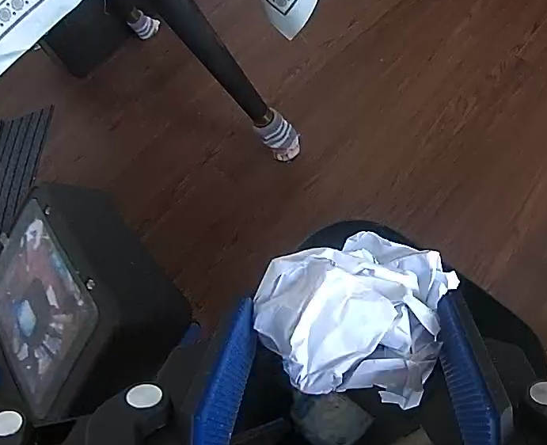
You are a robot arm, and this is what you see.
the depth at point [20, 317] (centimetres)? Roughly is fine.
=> 15
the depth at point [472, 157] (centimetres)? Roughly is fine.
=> 69
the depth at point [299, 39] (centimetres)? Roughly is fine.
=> 91
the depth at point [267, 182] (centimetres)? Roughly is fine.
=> 77
